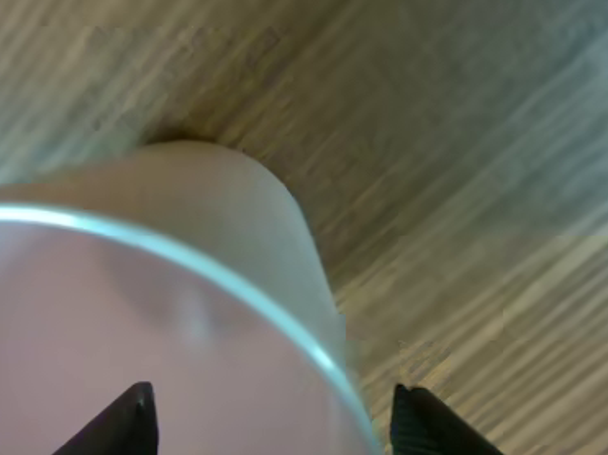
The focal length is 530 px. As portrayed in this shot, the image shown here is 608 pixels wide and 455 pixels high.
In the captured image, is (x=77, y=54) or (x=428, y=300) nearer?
(x=77, y=54)

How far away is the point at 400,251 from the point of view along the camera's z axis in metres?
0.138

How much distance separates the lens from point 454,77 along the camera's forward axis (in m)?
0.123

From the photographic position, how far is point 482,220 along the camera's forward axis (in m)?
0.135

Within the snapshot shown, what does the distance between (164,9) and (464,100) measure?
2.85 inches

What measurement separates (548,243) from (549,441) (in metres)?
0.063

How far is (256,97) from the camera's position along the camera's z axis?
0.125 meters

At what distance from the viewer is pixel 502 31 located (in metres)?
0.119

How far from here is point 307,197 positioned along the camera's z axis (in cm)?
13.3

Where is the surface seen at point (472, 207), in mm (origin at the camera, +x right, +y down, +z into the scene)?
(42, -5, 134)

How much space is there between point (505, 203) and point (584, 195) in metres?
0.019

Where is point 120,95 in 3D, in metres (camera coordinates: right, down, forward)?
(-0.044, -0.032, 0.125)

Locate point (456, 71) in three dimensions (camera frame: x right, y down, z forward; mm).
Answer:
(35, -36, 122)

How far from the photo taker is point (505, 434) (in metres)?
0.158

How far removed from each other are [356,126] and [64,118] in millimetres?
71

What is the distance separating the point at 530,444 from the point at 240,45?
139 mm

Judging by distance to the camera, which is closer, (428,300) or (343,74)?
(343,74)

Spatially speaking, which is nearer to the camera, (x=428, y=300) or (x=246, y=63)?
(x=246, y=63)

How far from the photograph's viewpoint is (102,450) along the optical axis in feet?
0.220

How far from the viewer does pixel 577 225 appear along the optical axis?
0.135 m

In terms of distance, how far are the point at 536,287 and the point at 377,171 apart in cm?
5.3
